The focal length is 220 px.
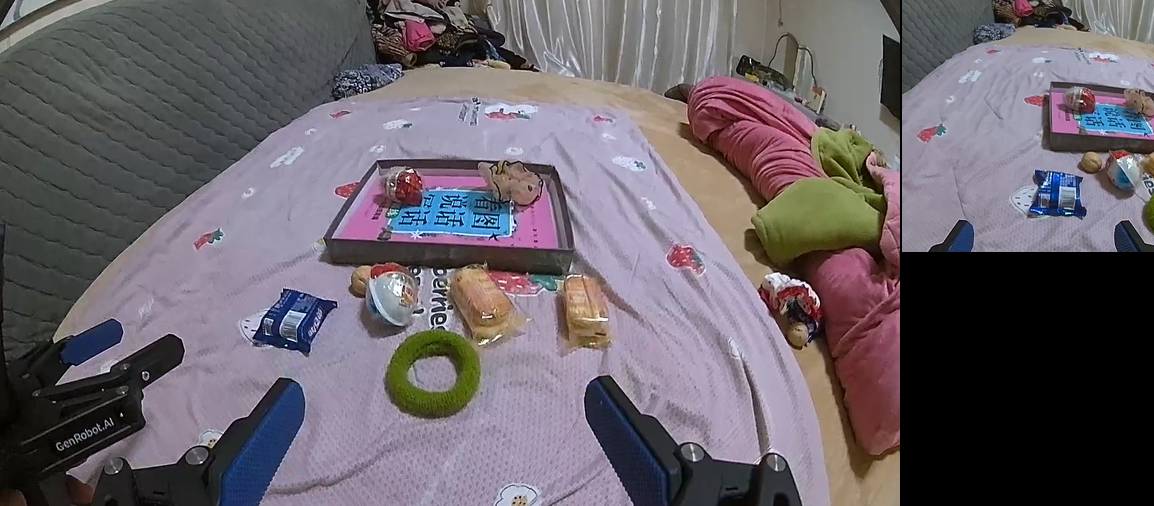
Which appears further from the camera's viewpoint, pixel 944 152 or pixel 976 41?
pixel 976 41

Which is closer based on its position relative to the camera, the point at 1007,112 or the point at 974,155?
the point at 974,155

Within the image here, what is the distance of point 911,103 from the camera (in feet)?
1.680

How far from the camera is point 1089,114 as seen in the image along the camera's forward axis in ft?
1.568

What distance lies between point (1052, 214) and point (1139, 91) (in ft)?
1.271

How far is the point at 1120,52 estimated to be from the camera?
3.483 feet

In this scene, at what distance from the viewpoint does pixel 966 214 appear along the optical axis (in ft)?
0.825

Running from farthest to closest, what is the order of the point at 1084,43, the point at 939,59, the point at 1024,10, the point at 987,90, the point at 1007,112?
the point at 1024,10 > the point at 1084,43 > the point at 939,59 > the point at 987,90 > the point at 1007,112

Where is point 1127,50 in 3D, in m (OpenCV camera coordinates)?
(0.569, -0.470, 1.128)

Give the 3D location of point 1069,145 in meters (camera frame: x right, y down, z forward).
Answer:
(0.074, 0.034, 0.377)

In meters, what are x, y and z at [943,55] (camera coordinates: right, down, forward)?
(-0.394, -0.338, 0.915)

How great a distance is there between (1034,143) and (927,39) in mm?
727

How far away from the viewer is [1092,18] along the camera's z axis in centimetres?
228.3

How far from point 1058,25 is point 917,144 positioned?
6.134 feet

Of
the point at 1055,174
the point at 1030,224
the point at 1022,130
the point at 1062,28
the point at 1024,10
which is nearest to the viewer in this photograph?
the point at 1030,224

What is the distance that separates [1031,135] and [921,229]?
9.95 inches

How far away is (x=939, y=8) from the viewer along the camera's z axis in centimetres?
86.8

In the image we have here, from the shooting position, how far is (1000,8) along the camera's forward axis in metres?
1.675

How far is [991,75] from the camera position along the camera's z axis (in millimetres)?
653

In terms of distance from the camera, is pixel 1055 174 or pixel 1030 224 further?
pixel 1055 174

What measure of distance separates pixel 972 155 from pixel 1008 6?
174.0 cm

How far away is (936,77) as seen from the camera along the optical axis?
658 mm

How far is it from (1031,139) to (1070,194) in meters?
0.154
